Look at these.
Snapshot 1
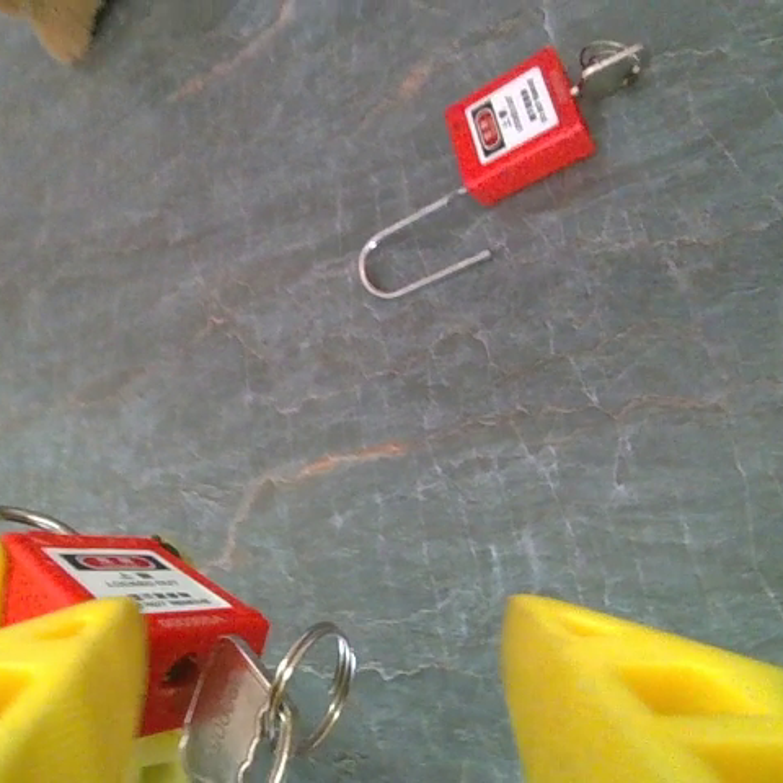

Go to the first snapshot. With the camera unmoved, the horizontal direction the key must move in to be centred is right.
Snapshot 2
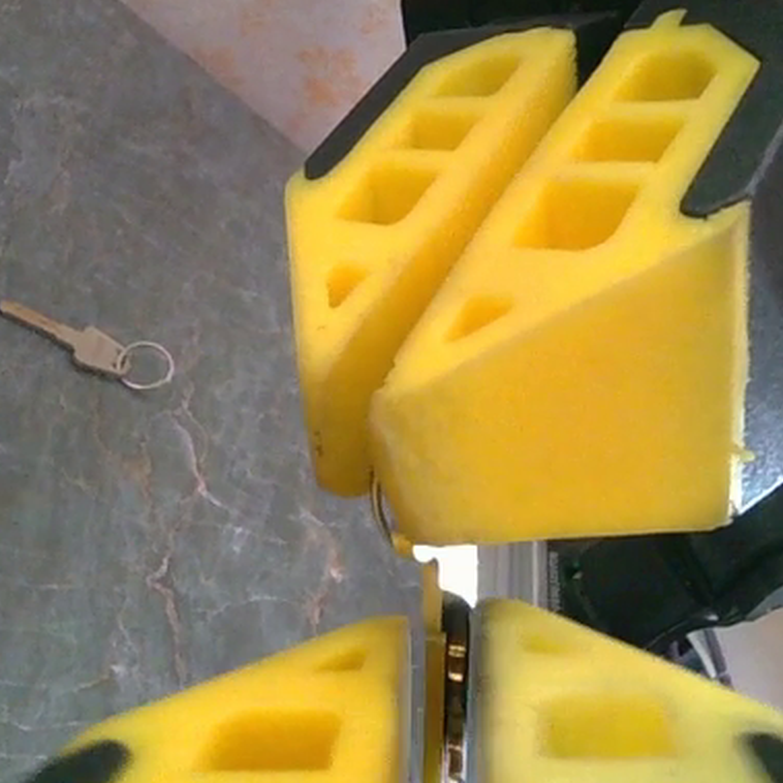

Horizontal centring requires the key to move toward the right.
